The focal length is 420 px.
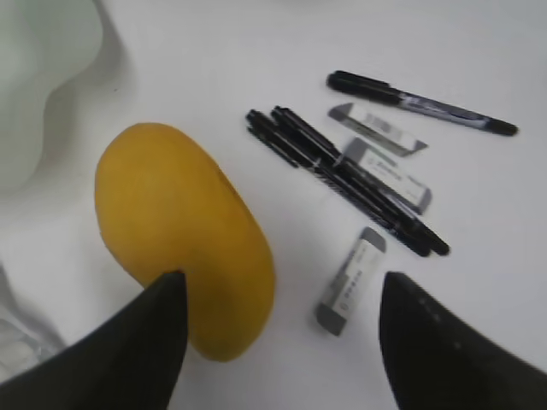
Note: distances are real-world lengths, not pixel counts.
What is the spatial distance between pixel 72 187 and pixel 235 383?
0.137m

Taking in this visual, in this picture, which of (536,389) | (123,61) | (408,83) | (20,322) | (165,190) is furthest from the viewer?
(408,83)

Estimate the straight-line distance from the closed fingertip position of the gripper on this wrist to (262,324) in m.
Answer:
0.094

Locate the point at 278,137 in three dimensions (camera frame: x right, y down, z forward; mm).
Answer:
(3, -31, 247)

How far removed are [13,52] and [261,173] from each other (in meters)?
0.146

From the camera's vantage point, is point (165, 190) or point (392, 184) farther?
point (392, 184)

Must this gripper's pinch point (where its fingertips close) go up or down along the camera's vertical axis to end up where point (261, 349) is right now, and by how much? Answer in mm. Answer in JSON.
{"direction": "down", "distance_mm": 53}

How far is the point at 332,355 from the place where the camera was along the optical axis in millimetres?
243

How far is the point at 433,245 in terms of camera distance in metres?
0.264

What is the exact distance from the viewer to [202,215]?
0.603 ft

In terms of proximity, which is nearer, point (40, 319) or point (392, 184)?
point (40, 319)

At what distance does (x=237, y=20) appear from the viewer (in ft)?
0.859

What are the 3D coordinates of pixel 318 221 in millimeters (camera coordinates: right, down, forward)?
(27, 19, 253)

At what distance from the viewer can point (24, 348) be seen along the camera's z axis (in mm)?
202

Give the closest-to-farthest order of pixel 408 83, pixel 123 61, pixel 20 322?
pixel 20 322 < pixel 123 61 < pixel 408 83

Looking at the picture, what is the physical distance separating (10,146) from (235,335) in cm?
13.9

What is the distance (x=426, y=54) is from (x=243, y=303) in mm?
212

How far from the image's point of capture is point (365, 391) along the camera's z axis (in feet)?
0.803

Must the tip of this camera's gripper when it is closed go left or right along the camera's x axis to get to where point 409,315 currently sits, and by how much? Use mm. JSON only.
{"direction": "right", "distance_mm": 28}

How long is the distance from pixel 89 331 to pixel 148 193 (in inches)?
3.46

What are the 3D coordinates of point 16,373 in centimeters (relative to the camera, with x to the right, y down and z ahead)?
(-12.1, 8.7, 20.0)

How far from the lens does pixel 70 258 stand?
219 millimetres

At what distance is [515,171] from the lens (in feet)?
0.960

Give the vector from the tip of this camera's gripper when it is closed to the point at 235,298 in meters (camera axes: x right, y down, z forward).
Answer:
(-0.020, 0.014, 0.070)

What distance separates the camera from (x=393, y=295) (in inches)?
4.18

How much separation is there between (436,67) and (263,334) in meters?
0.210

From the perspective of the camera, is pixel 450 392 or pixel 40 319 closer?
pixel 450 392
